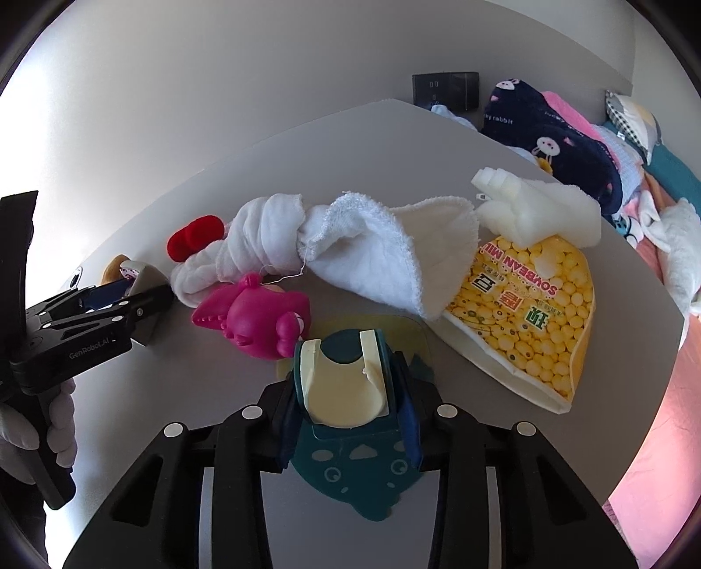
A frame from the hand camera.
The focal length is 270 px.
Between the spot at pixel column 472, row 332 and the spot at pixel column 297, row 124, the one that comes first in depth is the spot at pixel column 472, row 332.
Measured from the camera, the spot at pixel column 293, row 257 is 13.9 cm away.
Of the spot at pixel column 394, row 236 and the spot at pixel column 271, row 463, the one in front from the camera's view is the spot at pixel column 271, row 463.
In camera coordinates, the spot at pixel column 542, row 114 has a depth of 29.9 cm.
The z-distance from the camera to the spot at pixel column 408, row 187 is 20.9 cm.
